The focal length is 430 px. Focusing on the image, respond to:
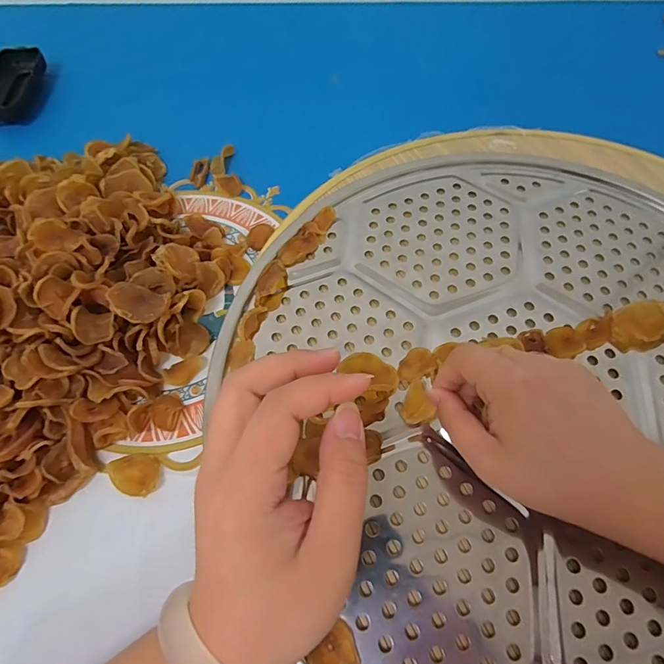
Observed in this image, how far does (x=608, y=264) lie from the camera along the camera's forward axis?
353 millimetres

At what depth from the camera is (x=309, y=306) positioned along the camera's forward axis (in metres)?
0.341

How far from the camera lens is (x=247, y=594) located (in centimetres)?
16.3

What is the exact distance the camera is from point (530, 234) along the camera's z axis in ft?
1.214

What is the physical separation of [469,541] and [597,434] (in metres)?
0.108

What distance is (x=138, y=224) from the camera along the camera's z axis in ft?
1.142

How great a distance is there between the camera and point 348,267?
35.8cm

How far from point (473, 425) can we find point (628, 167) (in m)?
0.333

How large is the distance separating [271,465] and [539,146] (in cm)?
41.7

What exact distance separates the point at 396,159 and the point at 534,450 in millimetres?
313

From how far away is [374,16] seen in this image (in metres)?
0.586

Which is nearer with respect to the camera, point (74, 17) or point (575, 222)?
point (575, 222)

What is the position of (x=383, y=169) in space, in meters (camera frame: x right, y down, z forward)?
(0.050, -0.157, 0.415)

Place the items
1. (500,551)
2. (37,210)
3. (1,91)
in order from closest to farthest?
(500,551), (37,210), (1,91)

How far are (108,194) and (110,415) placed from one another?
19.6 cm

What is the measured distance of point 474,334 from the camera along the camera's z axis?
0.325 m

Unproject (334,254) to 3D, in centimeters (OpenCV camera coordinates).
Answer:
(0.2, -6.6, 36.7)

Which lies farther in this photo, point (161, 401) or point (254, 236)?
point (254, 236)

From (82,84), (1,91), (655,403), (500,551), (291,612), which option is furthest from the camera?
(82,84)

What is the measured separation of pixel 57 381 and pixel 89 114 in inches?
15.15

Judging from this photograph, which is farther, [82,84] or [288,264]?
[82,84]

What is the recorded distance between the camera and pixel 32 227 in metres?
0.327

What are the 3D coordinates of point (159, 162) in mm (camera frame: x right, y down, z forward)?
(-168, -165, 417)
